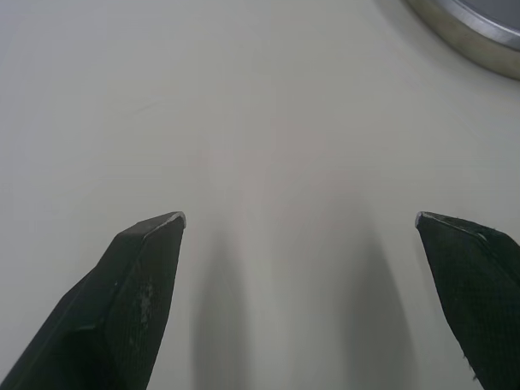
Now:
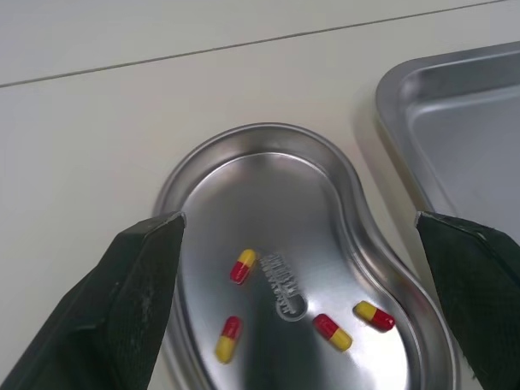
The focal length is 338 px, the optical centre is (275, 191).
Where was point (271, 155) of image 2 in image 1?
out of view
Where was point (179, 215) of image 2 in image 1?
on the gripper
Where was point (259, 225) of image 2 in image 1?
out of view
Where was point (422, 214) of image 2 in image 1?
on the gripper
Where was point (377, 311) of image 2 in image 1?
out of view
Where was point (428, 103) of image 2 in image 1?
out of view
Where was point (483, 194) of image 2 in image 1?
out of view
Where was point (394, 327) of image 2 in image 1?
out of view
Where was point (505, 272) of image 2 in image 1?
on the gripper
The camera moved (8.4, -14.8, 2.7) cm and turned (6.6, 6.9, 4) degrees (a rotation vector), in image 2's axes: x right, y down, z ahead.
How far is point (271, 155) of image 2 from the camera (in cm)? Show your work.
Same point in image 1: out of view, so can't triangulate
Depth ≈ 20.3 cm
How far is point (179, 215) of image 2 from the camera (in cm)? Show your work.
Same point in image 1: it moves with the camera, so can't triangulate
Depth ≈ 9.9 cm
